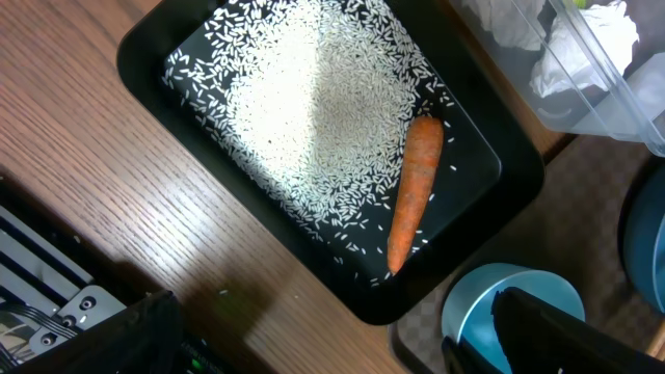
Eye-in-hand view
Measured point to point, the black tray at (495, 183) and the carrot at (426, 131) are 9.3 cm apart.
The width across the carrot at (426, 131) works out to 2.2 cm.
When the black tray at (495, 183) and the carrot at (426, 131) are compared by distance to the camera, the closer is the carrot.
